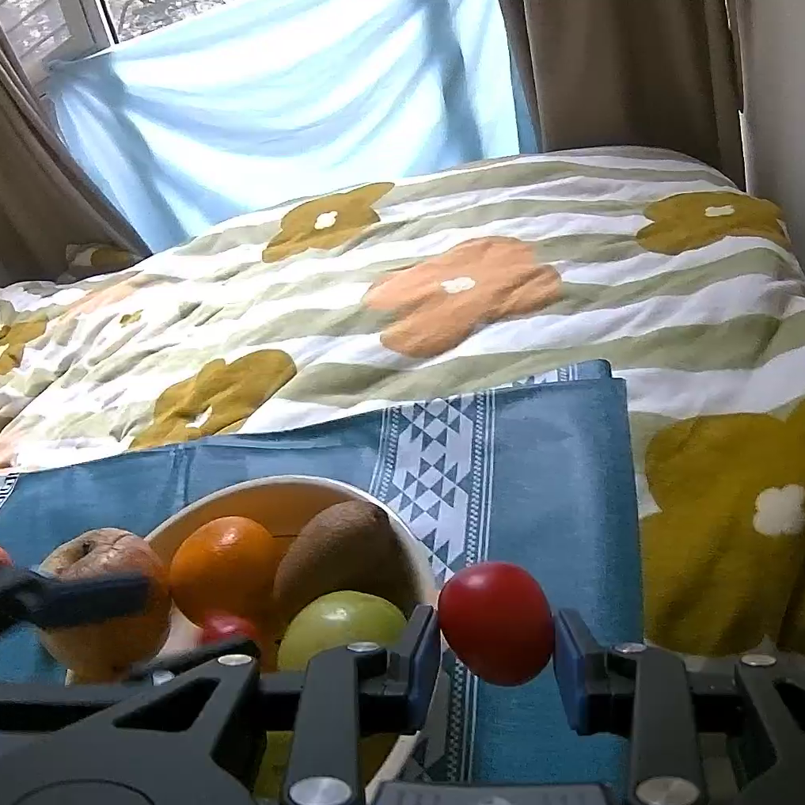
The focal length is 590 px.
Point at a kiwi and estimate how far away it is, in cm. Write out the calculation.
Location: (349, 547)
Opposite edges: (280, 563), (404, 556)
Span in the image = sqrt((404 - 280)^2 + (563 - 556)^2) = 124 px
Physical span: about 5.4 cm
Depth = focal length * physical span / span in the image = 590 * 5.4 / 124 = 25.7 cm
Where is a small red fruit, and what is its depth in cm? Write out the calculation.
Location: (494, 611)
Opposite edges: (466, 567), (530, 679)
Span in the image = sqrt((530 - 466)^2 + (679 - 567)^2) = 129 px
Physical span: about 3.1 cm
Depth = focal length * physical span / span in the image = 590 * 3.1 / 129 = 14.2 cm
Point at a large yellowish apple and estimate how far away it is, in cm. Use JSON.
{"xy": [103, 651], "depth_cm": 20.8}
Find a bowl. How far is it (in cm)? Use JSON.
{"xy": [283, 504], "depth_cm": 29.2}
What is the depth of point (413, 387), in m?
0.707
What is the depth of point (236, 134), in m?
1.292
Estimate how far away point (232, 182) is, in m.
1.395
